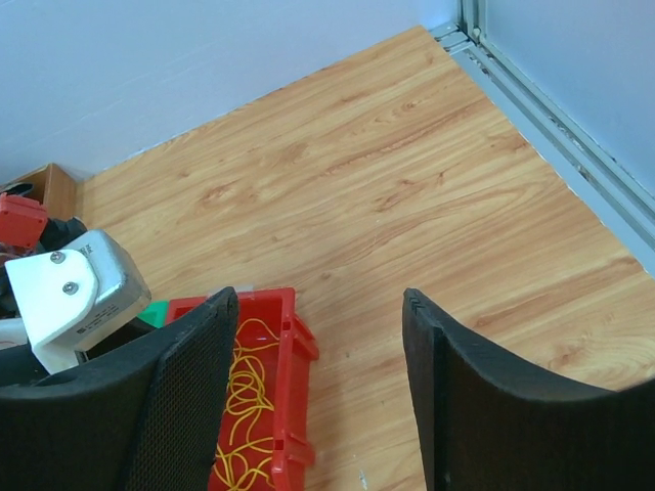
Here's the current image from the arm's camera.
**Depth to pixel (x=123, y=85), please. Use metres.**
0.583 m

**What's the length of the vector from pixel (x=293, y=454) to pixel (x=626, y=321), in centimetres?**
28.7 cm

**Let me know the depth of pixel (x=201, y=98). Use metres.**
0.630 m

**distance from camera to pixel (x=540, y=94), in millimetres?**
545 mm

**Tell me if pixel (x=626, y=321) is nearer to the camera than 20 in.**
yes

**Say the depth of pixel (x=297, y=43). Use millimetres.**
607 mm

